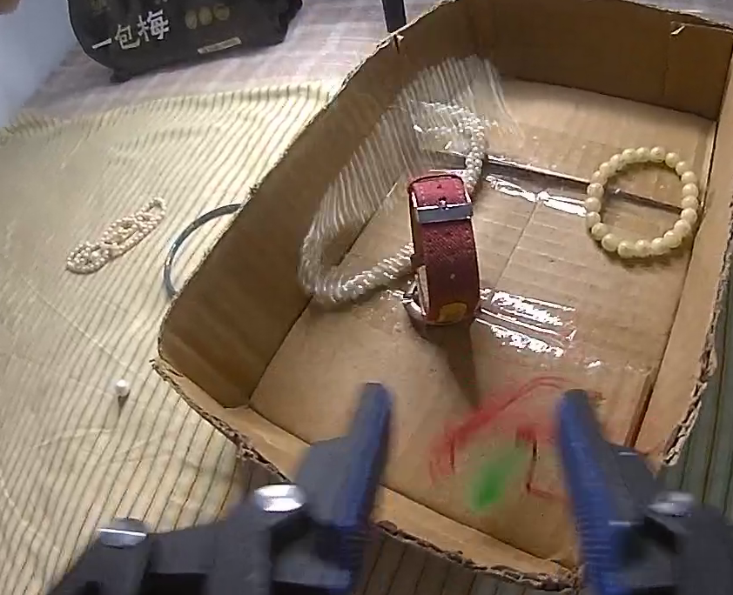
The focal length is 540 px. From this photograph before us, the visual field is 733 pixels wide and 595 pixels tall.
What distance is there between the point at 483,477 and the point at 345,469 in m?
0.111

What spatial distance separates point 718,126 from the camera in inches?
8.99

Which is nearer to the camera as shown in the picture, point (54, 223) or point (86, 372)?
point (86, 372)

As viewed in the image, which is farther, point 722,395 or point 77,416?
point 77,416

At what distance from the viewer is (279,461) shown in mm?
159

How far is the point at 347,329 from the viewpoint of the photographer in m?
0.239

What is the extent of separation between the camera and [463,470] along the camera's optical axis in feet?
0.626

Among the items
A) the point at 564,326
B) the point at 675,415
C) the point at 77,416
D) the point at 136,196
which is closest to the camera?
the point at 675,415

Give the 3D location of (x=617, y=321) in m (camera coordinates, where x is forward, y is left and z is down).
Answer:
(0.203, -0.102, 0.011)

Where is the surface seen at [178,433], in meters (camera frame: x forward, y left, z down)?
(0.248, 0.094, 0.067)

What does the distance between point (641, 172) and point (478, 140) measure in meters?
0.089

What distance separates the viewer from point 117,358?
0.286 m

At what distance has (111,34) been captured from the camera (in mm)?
464

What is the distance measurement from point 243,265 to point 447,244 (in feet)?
0.295

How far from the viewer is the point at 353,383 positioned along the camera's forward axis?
0.224 metres

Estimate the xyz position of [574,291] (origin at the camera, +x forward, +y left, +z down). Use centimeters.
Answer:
(21.5, -8.8, -0.2)

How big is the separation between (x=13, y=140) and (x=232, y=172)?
1.315 feet

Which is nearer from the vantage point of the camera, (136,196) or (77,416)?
(77,416)

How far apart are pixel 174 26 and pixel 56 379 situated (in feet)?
1.102

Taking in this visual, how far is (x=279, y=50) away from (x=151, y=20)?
14.6 cm

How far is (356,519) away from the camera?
8.0 cm

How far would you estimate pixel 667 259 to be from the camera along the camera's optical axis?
0.209m

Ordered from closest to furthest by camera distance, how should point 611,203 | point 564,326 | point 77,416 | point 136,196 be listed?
1. point 564,326
2. point 611,203
3. point 77,416
4. point 136,196
